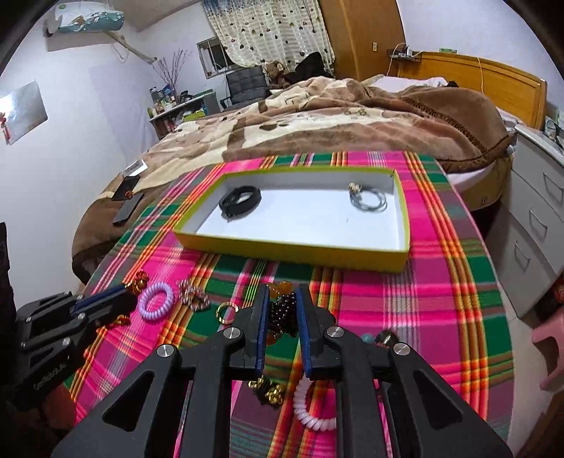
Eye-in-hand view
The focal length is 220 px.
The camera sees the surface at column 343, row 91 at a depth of 1.03 metres.
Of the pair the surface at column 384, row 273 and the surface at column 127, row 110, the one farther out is the surface at column 127, row 110.
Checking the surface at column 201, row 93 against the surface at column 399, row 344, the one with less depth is the surface at column 399, row 344.
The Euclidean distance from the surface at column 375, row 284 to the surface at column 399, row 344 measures 0.13 metres.
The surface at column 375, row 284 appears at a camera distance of 0.19 metres.
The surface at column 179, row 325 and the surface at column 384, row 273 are 0.22 metres apart.
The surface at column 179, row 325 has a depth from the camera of 0.20 metres.
